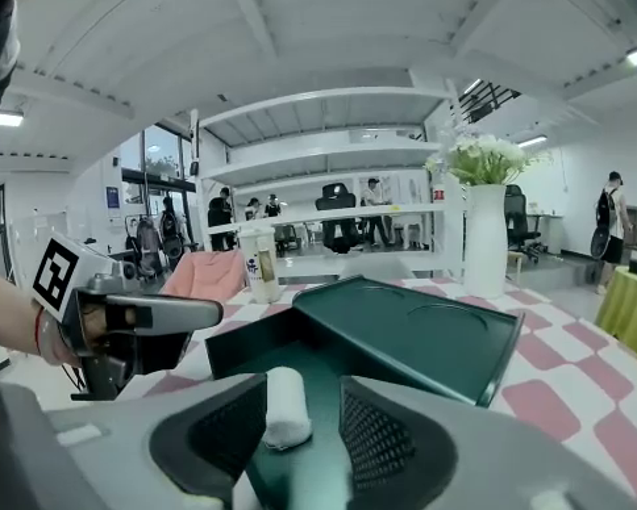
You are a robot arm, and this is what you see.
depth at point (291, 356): 0.240 meters
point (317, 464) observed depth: 0.102 meters
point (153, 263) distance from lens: 3.929 meters
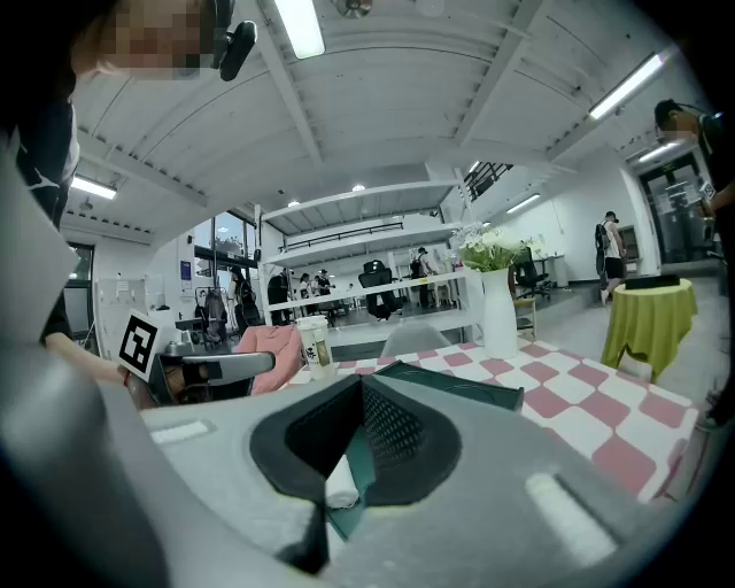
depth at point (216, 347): 3.603 meters
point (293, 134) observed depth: 1.496 meters
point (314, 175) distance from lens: 2.015 meters
